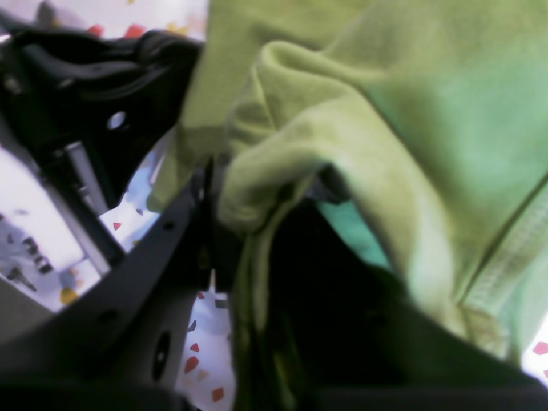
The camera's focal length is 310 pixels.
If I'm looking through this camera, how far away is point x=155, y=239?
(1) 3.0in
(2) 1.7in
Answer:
(1)
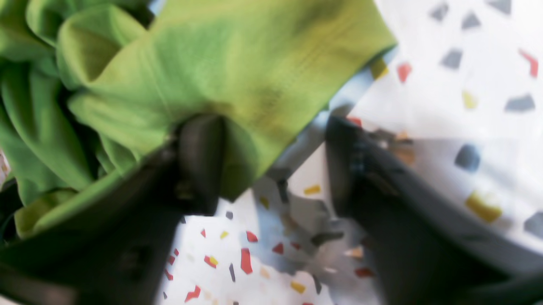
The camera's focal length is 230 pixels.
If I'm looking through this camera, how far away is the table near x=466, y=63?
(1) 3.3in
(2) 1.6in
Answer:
(1)
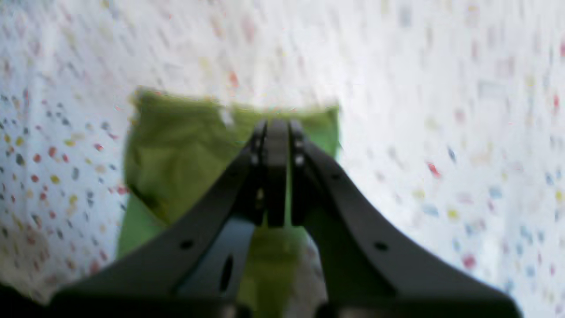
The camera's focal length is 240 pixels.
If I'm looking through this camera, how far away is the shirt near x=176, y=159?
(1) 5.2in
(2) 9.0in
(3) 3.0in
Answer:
(2)
